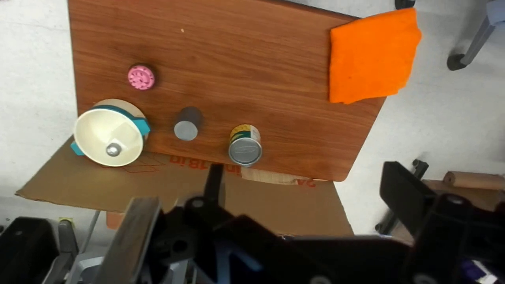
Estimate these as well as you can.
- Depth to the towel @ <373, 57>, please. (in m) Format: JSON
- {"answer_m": 0.527}
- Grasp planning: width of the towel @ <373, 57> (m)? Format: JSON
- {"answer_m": 0.155}
